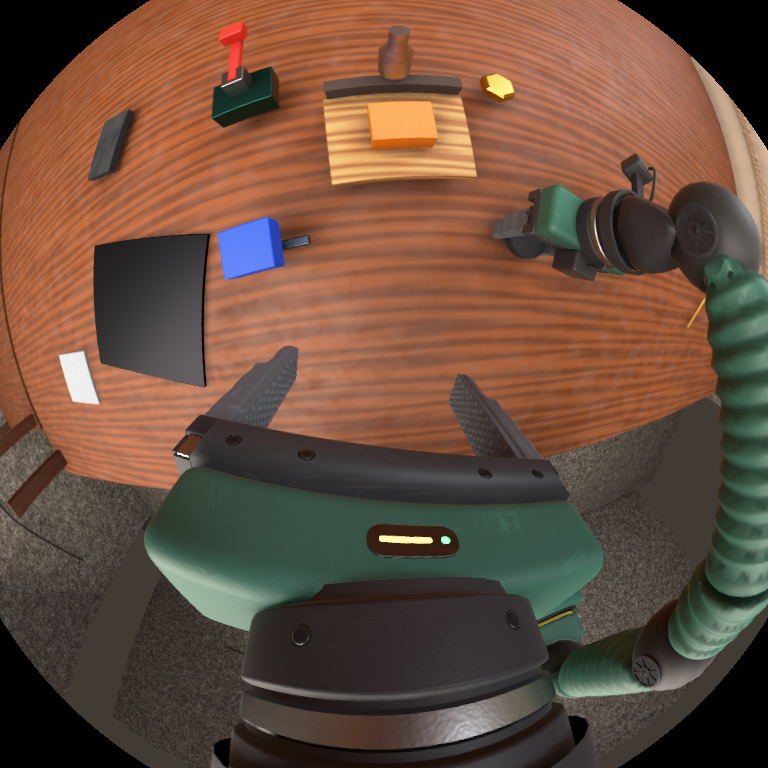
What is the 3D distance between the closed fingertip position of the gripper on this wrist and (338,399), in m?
0.23

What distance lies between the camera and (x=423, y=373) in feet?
1.28

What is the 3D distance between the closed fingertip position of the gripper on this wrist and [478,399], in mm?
70

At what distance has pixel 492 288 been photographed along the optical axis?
1.121 ft

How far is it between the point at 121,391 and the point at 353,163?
23.25 inches

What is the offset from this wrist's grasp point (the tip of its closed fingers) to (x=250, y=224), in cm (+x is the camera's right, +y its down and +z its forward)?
(-13.1, -15.7, 3.4)

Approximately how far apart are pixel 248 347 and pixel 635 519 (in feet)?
11.31

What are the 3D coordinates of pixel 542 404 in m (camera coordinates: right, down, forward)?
(0.282, 0.037, 0.425)

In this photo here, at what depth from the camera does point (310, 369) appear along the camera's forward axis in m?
0.38

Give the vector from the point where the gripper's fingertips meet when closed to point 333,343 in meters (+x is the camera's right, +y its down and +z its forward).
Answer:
(-0.065, -0.050, 0.180)

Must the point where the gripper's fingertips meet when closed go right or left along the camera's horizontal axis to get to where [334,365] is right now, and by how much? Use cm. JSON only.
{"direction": "left", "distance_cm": 6.5}

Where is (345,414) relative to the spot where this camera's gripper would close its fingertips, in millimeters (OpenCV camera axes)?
(-54, 52, 227)

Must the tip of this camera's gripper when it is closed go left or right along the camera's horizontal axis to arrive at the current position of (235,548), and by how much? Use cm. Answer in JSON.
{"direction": "left", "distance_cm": 2.1}

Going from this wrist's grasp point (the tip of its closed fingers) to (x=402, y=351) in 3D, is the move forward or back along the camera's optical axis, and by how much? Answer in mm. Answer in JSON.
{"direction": "forward", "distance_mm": 190}

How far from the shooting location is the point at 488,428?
0.13 m

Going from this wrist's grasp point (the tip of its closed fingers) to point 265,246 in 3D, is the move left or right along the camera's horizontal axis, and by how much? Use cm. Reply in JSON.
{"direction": "left", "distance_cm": 11.5}

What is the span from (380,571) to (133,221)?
1.820 ft

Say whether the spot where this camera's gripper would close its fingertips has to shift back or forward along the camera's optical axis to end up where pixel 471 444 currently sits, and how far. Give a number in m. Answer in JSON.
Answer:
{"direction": "back", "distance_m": 0.039}

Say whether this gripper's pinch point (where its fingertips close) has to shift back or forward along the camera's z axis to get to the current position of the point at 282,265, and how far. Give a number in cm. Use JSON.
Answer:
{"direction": "forward", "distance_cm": 7.9}

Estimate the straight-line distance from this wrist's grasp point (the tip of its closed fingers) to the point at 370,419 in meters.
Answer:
0.24
